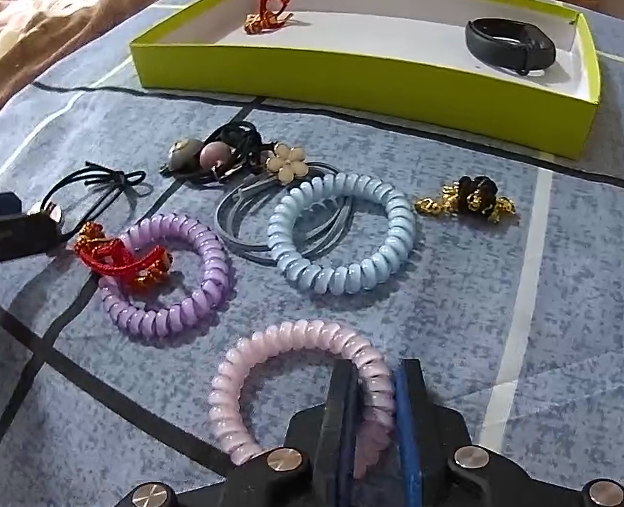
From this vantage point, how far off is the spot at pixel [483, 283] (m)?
0.141 metres

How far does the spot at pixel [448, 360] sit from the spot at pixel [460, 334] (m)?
0.010 metres

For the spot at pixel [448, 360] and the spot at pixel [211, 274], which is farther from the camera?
the spot at pixel [211, 274]

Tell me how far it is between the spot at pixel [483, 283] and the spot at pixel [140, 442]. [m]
0.124 metres

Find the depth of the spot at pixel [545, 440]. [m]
0.103 metres

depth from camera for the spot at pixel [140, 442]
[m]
0.118 metres

